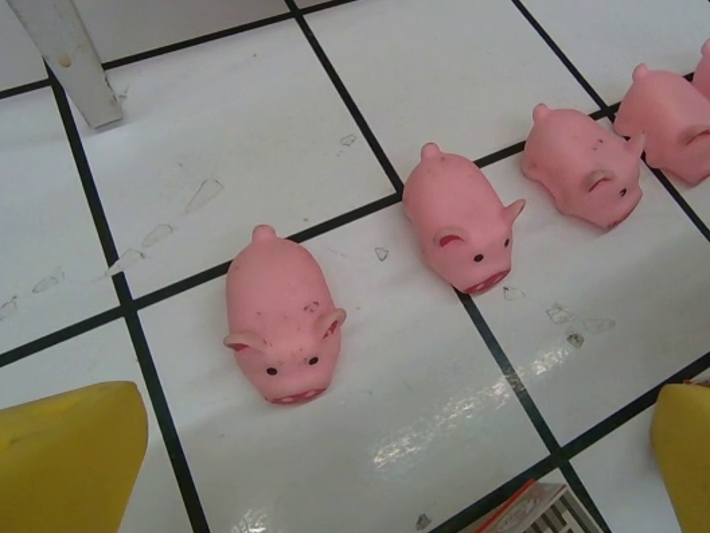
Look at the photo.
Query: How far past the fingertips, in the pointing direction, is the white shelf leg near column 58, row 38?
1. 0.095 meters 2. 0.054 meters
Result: 1.
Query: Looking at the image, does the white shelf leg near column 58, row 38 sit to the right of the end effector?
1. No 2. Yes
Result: 1.
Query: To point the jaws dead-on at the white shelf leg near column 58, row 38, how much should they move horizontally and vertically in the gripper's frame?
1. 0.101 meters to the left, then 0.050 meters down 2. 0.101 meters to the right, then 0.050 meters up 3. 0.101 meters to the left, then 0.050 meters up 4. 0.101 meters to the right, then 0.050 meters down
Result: 3.
